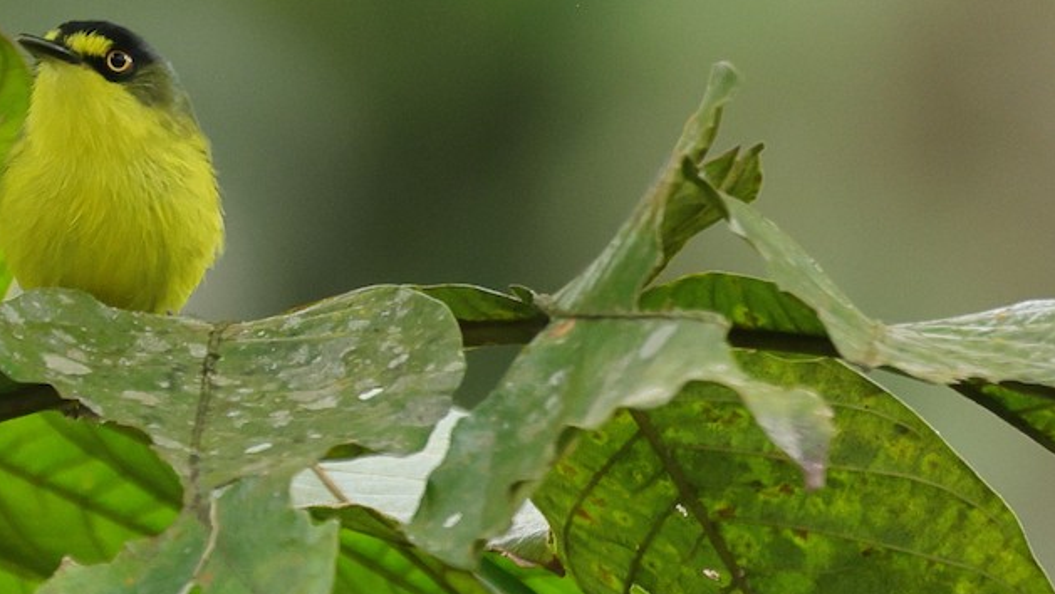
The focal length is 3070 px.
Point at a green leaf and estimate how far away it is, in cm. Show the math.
Location: (245, 375)
Opposite edges: (0, 363), (455, 386)
Size in pixels = √((455 - 0)² + (386 - 363)²) = 456 px
Actual size ≈ 7.1 cm
Distance from the camera = focal length × actual size / size in pixels = 3070 × 7.1 / 456 = 47.8 cm
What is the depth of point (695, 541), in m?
0.523
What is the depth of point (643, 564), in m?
0.528
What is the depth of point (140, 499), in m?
0.614
